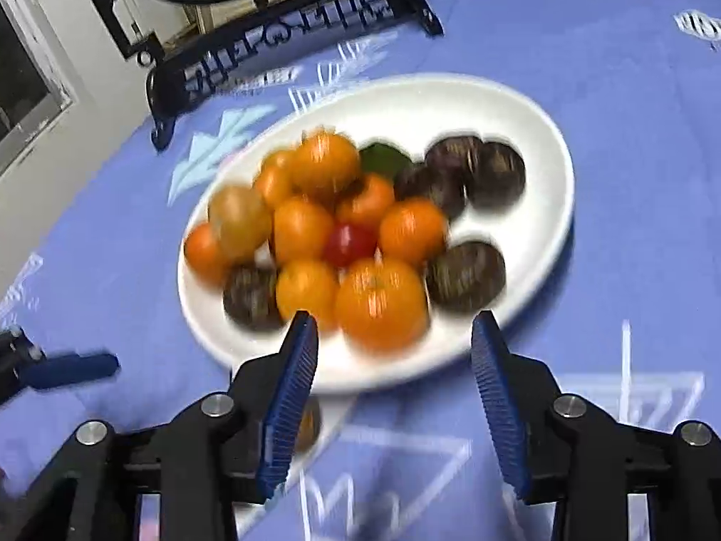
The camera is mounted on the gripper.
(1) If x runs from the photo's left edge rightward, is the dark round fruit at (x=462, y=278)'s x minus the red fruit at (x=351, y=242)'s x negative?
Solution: no
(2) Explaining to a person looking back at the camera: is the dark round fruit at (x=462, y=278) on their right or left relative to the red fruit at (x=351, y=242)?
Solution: left
